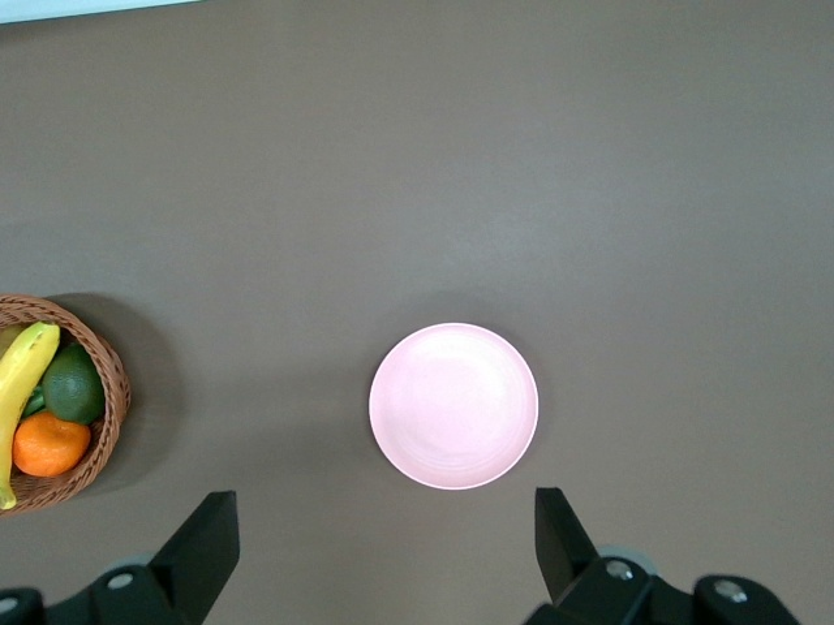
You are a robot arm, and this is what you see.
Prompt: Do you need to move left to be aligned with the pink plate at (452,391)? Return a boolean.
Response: False

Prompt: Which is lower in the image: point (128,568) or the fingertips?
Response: Point (128,568)

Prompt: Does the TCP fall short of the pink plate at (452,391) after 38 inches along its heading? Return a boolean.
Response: False

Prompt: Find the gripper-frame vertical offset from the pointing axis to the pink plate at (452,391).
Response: 3.2 inches down

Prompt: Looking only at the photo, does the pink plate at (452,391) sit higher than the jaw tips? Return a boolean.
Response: True

